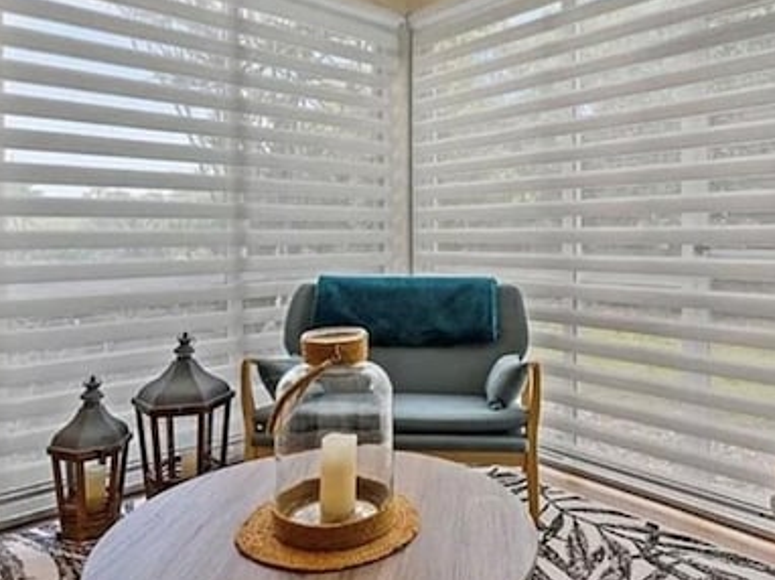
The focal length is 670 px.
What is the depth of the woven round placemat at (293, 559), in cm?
123.3
